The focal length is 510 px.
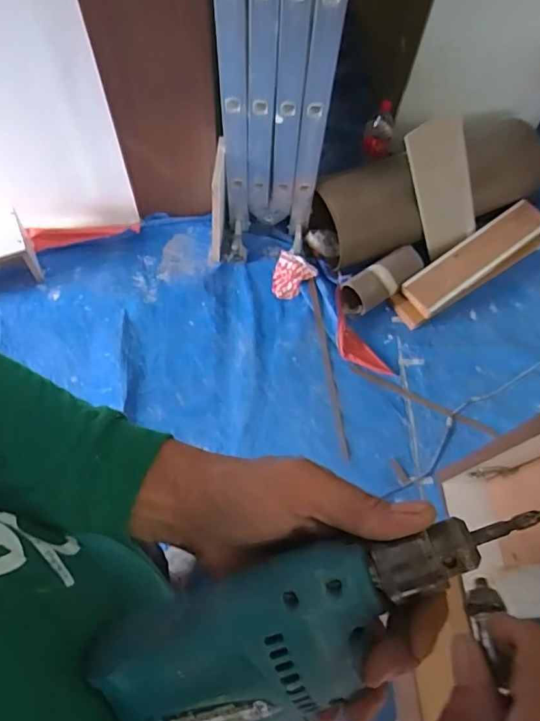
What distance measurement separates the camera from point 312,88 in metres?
1.26

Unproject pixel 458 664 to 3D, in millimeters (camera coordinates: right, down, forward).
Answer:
(75, 120, 204)

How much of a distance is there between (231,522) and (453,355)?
1494mm

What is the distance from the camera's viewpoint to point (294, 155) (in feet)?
4.78

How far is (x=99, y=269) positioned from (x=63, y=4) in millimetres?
754

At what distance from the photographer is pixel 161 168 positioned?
1.64 meters

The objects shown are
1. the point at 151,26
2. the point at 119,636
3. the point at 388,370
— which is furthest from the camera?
the point at 388,370

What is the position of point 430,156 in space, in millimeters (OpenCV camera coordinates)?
(468, -595, 1500)

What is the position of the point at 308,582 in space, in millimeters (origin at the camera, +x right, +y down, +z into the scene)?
(18, 105, 245)

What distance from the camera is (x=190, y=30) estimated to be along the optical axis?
122.2cm

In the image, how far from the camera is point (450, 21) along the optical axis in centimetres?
152.3

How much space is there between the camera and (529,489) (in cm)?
69.8

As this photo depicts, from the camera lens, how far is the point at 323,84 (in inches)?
49.37

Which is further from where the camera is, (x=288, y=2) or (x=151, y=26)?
(x=151, y=26)

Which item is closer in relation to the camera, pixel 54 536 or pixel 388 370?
pixel 54 536

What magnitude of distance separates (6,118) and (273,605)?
1.76 metres

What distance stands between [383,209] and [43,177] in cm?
113.4

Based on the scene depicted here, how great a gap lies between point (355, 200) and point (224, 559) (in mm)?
1451

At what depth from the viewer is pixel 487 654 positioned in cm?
20.3

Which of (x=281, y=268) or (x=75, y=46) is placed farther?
(x=281, y=268)

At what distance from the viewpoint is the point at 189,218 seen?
5.853 feet

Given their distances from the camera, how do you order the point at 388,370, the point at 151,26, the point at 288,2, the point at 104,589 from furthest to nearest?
the point at 388,370
the point at 151,26
the point at 288,2
the point at 104,589

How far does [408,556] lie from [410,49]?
216.6 cm
